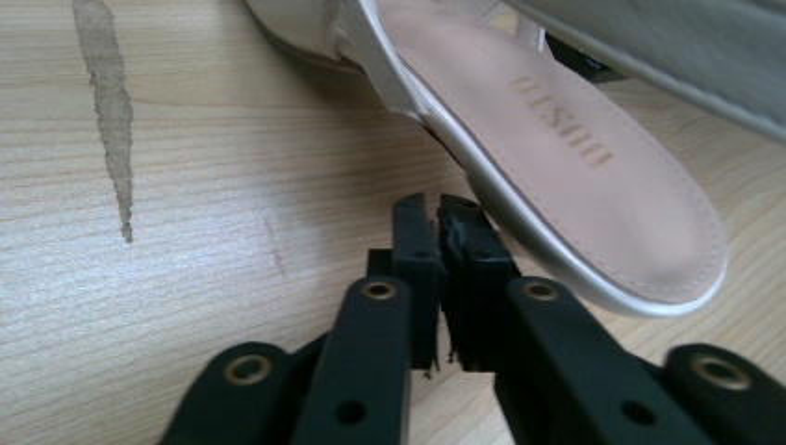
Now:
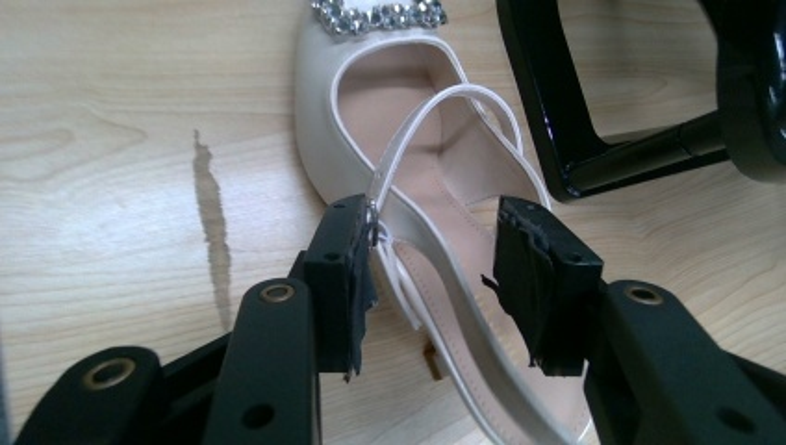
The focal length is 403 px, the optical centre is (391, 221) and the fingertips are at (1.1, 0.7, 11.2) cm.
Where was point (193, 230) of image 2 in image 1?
[71, 68]
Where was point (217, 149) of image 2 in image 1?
out of view
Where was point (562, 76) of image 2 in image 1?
out of view
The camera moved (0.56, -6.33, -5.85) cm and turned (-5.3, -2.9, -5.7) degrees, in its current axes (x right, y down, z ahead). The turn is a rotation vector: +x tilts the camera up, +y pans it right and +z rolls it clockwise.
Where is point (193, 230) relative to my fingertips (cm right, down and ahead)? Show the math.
Same point in image 1: (71, 68)
Lens distortion: small
With the camera's turn undone = (71, 68) rotated by (5.3, 2.9, 5.7) degrees = (109, 0)
Disparity in y = 0 − 230 = -230 px
Pixels from centre = 0 − 221 = -221 px
Depth = (focal length × move down − pixels from centre × move ahead) / disparity = (403 × (-6.33) − (-221) × (-5.85)) / (-230) = (-2550.99 − 1292.85) / (-230) = -3843.84 / (-230) = 16.7 cm
Right of the camera = (x − centre x) × depth / focal length = (193 − 391) × 16.7 / 403 = -8.2 cm
Down from the camera = (y − centre y) × depth / focal length = (230 − 221) × 16.7 / 403 = 0.4 cm
Offset = (right, down, depth) − fingertips = (-8.2, 0.4, 16.7) − (1.1, 0.7, 11.2) = (-9.3, -0.3, 5.5) cm
Between the fingers? no
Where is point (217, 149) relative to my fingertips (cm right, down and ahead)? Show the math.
Same point in image 1: out of view, so can't triangulate
Estimated depth ≈ 17.4 cm
Right of the camera = (x − centre x) × depth / focal length = (217 − 391) × 17.4 / 403 = -7.5 cm
Down from the camera = (y − centre y) × depth / focal length = (149 − 221) × 17.4 / 403 = -3.1 cm
Offset = (right, down, depth) − fingertips = (-7.5, -3.1, 17.4) − (1.1, 0.7, 11.2) = (-8.6, -3.8, 6.2) cm
Between the fingers? no
